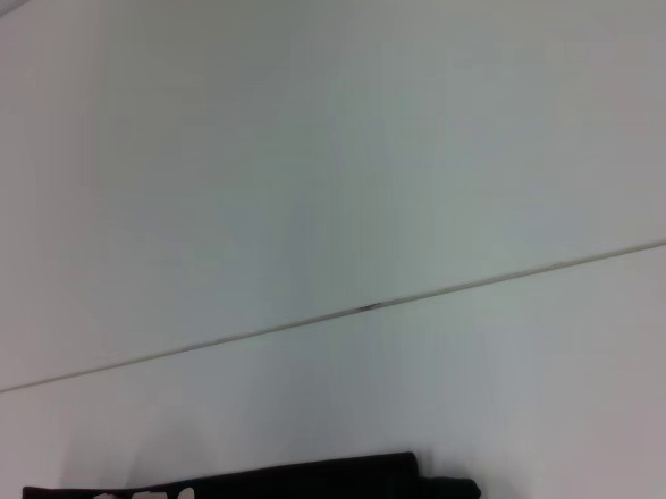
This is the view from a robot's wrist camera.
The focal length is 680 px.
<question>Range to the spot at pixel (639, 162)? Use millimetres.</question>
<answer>378 millimeters</answer>
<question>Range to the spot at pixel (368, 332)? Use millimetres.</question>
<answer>414 millimeters</answer>
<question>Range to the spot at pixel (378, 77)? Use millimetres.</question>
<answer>522 millimeters</answer>
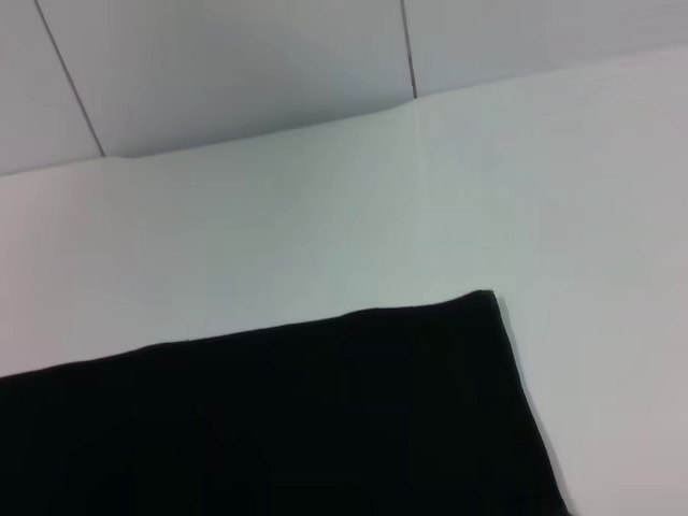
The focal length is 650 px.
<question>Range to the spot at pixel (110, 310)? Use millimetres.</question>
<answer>529 millimeters</answer>
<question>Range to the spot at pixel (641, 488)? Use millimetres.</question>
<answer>301 millimeters</answer>
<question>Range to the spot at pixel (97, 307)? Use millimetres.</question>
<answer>536 millimeters</answer>
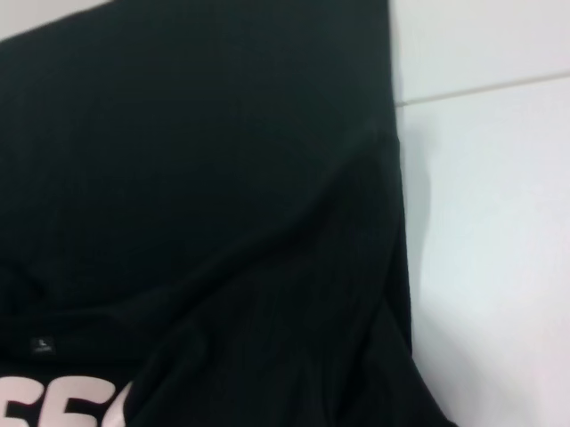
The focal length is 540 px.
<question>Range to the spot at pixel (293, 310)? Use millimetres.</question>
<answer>285 millimeters</answer>
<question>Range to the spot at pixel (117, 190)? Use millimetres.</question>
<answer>385 millimeters</answer>
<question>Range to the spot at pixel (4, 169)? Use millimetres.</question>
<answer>448 millimeters</answer>
